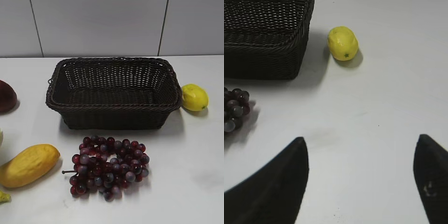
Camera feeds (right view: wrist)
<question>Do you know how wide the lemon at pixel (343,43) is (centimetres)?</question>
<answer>6.2 centimetres</answer>
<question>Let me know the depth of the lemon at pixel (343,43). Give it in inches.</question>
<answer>18.7 inches</answer>
